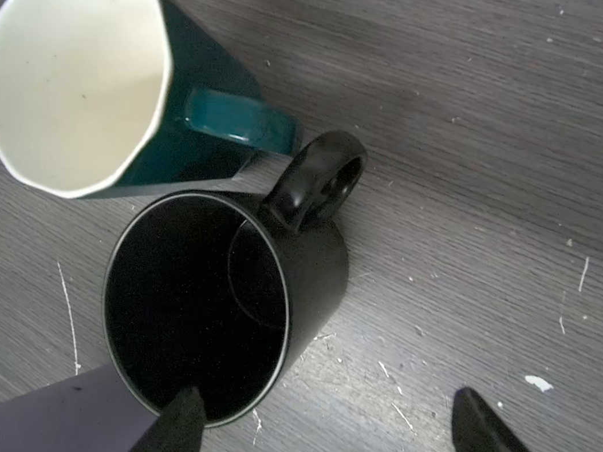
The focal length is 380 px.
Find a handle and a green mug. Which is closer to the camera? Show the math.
Handle: at (241, 119), depth ≈ 13.6 cm
Green mug: at (81, 74), depth ≈ 17.4 cm
Depths: 13.6 < 17.4
Answer: handle
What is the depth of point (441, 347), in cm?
21.0
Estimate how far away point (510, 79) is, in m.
0.203
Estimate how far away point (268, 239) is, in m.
0.138
